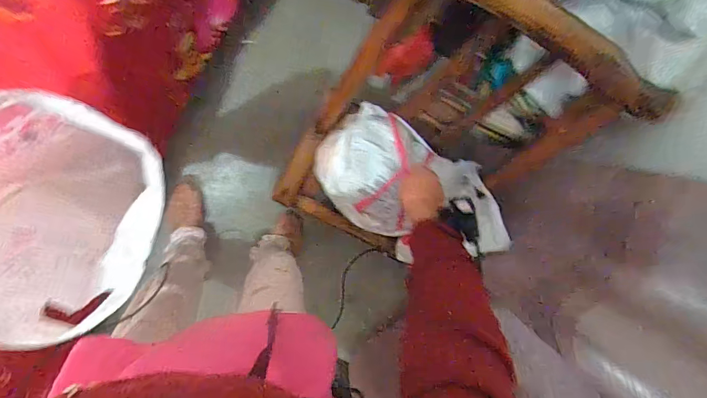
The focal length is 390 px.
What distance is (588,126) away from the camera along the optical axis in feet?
2.100

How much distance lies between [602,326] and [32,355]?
0.745m

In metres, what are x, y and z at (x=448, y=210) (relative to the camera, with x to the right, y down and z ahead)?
(0.123, 0.015, 0.502)

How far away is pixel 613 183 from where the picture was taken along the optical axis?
0.640 metres

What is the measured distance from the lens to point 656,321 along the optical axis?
1.774 ft

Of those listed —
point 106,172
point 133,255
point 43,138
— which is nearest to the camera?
point 133,255

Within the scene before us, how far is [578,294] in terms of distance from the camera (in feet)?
2.181

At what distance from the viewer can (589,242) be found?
25.42 inches

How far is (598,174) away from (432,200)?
280 millimetres

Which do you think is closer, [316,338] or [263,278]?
[316,338]

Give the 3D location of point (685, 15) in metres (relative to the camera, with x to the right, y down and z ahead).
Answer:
(0.445, -0.246, 0.521)

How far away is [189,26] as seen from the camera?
828 millimetres

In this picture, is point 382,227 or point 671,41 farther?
point 382,227

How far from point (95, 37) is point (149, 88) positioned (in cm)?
15.5

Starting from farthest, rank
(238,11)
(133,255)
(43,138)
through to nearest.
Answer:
(238,11) > (43,138) > (133,255)

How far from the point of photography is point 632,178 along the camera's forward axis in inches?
23.73

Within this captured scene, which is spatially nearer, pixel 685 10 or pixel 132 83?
pixel 685 10

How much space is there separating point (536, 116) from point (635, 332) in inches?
15.51

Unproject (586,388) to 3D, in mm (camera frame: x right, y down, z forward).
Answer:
(382, 310, 638)

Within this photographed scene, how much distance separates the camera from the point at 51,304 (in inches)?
14.50

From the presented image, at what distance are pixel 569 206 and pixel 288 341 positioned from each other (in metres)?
0.527

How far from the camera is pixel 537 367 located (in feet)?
2.397

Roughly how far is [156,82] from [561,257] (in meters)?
0.870
